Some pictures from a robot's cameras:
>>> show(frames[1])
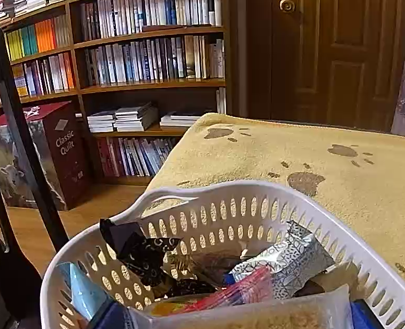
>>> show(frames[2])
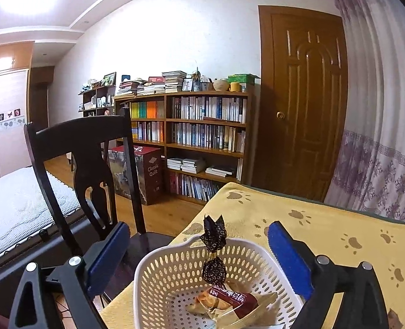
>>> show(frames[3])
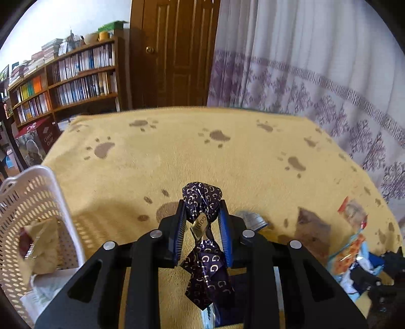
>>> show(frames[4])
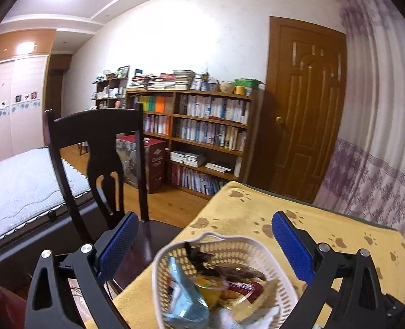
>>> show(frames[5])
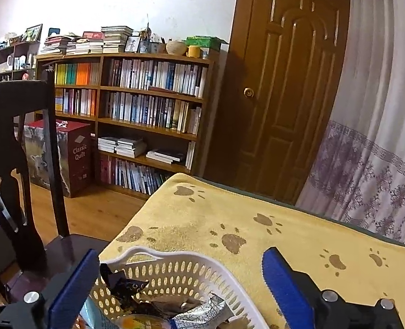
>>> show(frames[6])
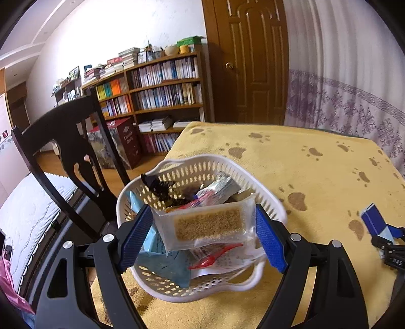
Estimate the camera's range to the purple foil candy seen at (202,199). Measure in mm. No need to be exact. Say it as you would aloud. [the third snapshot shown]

One hundred ten millimetres.

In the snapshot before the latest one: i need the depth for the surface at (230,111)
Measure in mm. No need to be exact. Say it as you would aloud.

One thousand six hundred fifteen millimetres.

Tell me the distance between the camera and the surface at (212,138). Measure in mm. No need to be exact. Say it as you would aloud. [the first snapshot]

Four hundred fifteen millimetres.

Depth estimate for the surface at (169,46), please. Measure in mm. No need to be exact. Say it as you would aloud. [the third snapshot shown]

One thousand one hundred twenty-one millimetres.

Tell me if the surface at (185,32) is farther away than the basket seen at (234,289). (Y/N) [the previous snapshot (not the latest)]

Y.

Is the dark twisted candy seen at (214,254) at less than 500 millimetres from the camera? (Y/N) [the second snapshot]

Y.

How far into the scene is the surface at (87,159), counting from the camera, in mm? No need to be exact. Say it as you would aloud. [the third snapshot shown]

Two hundred eleven millimetres.

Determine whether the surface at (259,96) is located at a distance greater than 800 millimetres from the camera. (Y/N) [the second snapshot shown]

Y.

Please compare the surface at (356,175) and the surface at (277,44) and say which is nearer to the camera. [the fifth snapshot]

The surface at (356,175).

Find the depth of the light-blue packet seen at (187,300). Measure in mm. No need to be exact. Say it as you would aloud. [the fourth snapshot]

One hundred twenty-seven millimetres.

